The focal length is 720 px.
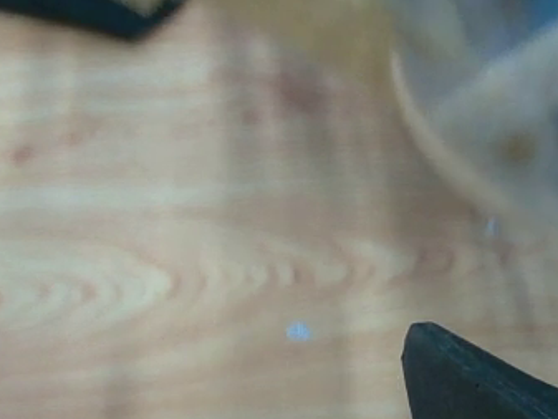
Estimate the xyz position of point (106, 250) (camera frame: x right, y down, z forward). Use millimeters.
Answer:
(-66, 16, 267)

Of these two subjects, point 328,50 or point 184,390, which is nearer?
point 328,50

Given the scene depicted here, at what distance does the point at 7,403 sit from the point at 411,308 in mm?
145

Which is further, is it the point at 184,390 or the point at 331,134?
the point at 331,134

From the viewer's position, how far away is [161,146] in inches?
11.48

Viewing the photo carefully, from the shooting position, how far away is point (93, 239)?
26.9 centimetres

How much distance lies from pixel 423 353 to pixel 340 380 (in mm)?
107

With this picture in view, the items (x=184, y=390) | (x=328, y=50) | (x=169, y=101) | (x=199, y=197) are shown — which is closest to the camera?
(x=328, y=50)

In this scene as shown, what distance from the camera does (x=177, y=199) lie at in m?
0.279

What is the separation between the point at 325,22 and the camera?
154 mm

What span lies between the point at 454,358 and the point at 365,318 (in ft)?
0.430

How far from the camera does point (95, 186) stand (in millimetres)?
281

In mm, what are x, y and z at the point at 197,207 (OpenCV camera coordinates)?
(-32, 0, 277)

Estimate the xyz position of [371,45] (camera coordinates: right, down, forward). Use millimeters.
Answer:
(20, -36, 165)

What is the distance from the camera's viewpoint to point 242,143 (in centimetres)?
29.2

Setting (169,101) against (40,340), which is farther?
(169,101)

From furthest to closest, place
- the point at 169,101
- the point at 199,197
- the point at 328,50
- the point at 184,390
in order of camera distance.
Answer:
the point at 169,101
the point at 199,197
the point at 184,390
the point at 328,50

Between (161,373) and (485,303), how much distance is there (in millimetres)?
116

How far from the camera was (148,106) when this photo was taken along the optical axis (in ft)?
0.990

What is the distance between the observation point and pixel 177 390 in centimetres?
24.0

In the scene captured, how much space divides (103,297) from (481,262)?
13.7cm

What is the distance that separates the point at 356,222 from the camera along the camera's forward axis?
0.898ft

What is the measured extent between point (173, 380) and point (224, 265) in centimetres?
4.7
